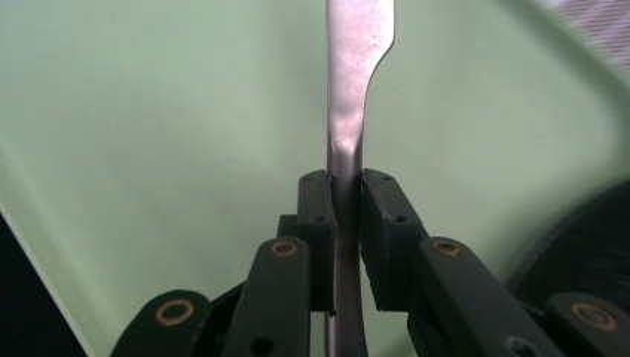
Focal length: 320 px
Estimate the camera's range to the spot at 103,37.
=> 18.6cm
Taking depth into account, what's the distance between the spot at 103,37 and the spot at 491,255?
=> 23.8cm
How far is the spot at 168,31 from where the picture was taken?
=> 18.1cm
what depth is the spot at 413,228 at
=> 7.5cm
